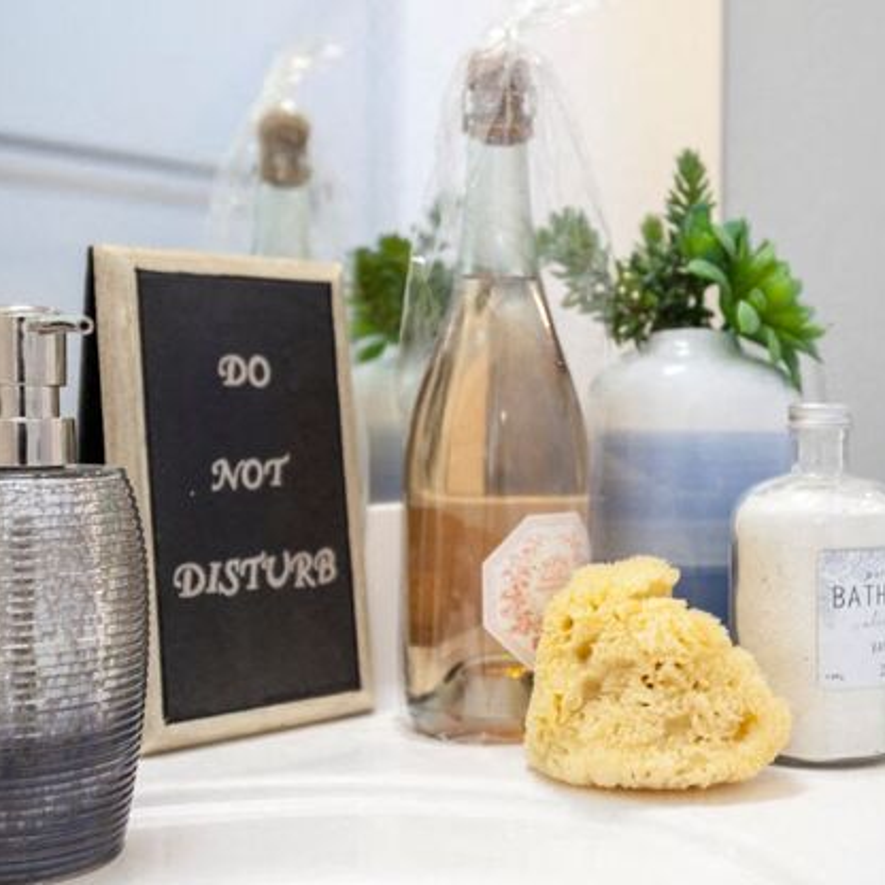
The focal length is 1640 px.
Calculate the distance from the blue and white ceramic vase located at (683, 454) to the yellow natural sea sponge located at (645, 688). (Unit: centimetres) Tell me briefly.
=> They're about 14.1 centimetres apart.
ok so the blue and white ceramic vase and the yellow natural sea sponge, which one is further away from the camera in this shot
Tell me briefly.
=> Looks like the blue and white ceramic vase.
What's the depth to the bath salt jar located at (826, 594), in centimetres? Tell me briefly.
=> Looks like 69.6 centimetres.
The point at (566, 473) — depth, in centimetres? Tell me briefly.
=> I'd estimate 78.4 centimetres.
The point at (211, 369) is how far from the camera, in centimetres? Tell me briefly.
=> Its depth is about 75.4 centimetres.
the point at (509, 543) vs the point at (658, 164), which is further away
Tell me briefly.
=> The point at (658, 164) is more distant.
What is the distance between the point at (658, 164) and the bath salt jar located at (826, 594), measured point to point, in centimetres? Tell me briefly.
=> About 30.6 centimetres apart.
